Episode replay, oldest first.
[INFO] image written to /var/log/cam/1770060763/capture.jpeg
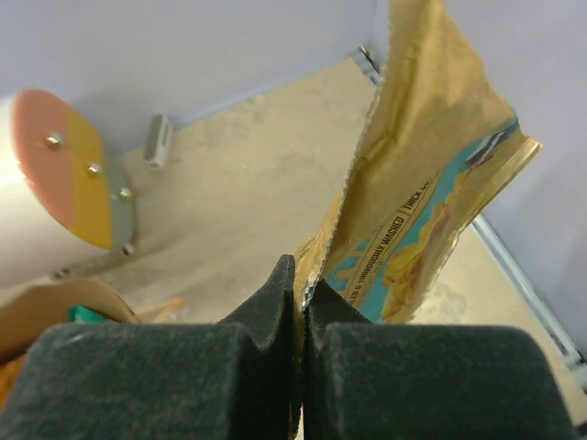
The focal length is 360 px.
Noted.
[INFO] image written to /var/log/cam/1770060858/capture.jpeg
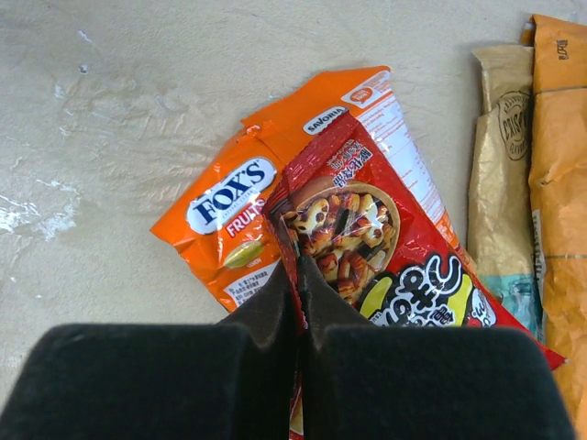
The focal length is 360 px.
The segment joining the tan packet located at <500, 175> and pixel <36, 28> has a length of 9.4 inches.
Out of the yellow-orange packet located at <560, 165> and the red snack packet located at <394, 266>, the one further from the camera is the yellow-orange packet.
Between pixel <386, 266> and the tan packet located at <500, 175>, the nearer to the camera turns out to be pixel <386, 266>.
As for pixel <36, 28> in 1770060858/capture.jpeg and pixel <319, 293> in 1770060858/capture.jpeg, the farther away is pixel <36, 28> in 1770060858/capture.jpeg.
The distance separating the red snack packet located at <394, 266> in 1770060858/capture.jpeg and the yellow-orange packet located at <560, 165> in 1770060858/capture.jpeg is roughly 5.4 inches.
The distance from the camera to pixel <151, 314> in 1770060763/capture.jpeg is 22.3 inches.
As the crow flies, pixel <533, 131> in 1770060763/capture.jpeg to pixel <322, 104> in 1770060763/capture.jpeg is 14.6 inches.
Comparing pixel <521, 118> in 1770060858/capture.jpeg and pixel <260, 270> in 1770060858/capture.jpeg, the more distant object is pixel <521, 118> in 1770060858/capture.jpeg.
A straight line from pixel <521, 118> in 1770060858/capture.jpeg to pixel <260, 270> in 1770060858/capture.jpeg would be 7.5 inches long.
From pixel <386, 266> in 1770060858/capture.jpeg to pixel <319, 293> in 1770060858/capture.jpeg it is 1.9 inches.
